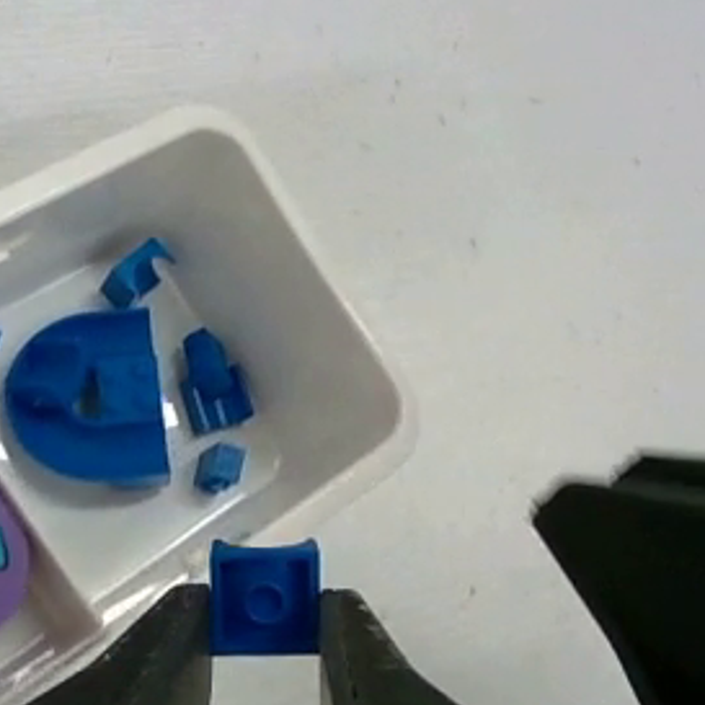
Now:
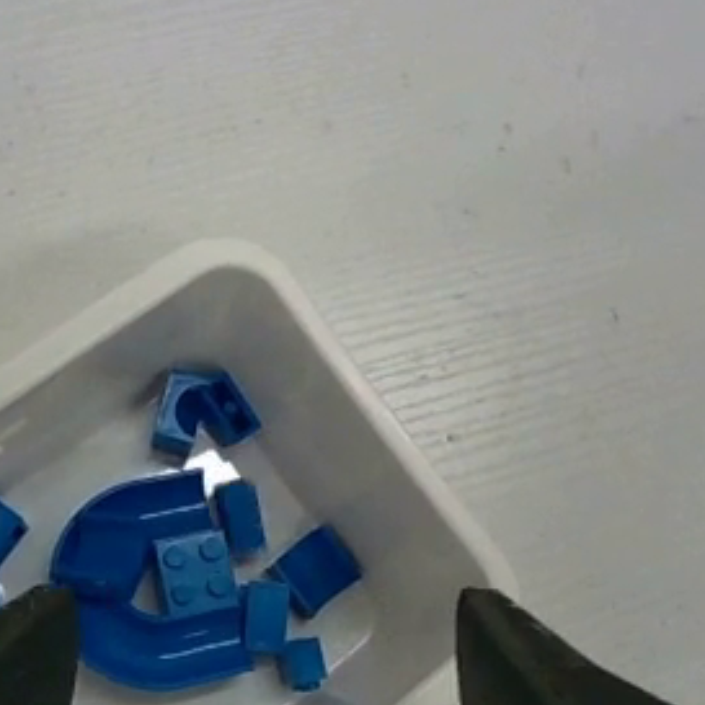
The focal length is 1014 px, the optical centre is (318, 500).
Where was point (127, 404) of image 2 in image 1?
[85, 253]
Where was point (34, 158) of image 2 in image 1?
[8, 40]
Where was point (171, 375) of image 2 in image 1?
[126, 235]
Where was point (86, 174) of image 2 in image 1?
[52, 61]
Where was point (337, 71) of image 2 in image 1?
[265, 12]
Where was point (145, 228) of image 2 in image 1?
[101, 115]
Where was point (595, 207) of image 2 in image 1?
[462, 156]
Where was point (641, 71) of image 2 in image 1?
[501, 55]
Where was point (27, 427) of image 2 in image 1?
[28, 243]
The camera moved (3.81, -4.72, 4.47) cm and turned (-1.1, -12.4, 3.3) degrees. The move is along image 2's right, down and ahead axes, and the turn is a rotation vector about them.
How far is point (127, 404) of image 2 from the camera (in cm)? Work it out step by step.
Match in image 1: (85, 253)
Lens distortion: small
With the camera's turn undone = (85, 253) rotated by (1.1, 12.4, -3.3) degrees = (294, 246)
Parallax in x = 294 − 127 = 167 px
Pixels from centre = 294 − 318 = -24 px
Depth = (focal length × move right − pixels from centre × move ahead) / parallax = (1014 × 3.81 − (-24) × 4.47) / 167 = (3863.34 − (-107.28)) / 167 = 3970.62 / 167 = 23.8 cm
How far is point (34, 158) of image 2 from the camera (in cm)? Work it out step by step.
Match in image 1: (8, 40)
Lens distortion: small
With the camera's turn undone = (8, 40) rotated by (1.1, 12.4, -3.3) degrees = (210, 49)
Parallax in x = 210 − 34 = 176 px
Pixels from centre = 210 − 318 = -108 px
Depth = (focal length × move right − pixels from centre × move ahead) / parallax = (1014 × 3.81 − (-108) × 4.47) / 176 = (3863.34 − (-482.76)) / 176 = 4346.1 / 176 = 24.7 cm
